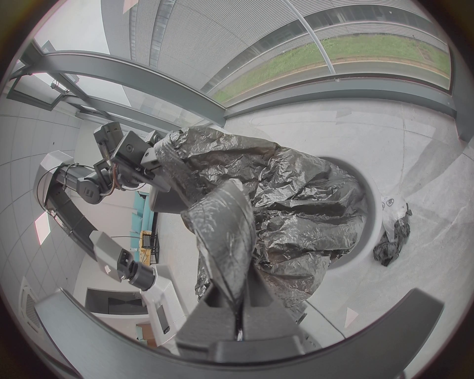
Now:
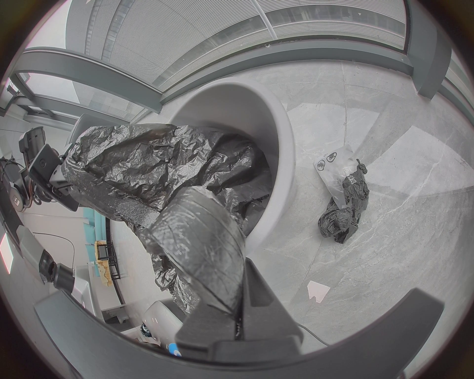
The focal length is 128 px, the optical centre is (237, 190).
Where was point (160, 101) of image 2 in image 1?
[224, 116]
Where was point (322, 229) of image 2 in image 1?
[375, 254]
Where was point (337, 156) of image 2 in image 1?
[394, 203]
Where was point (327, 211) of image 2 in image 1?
[381, 242]
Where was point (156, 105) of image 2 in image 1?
[219, 119]
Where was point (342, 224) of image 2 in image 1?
[389, 253]
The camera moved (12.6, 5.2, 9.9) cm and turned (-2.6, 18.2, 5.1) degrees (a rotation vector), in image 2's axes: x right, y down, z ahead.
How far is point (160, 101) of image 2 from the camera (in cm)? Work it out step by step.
Match in image 1: (224, 116)
Lens distortion: too large to triangulate
Estimated depth ≈ 77.8 cm
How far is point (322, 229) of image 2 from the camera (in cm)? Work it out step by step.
Match in image 1: (375, 254)
Lens distortion: too large to triangulate
Estimated depth ≈ 21.7 cm
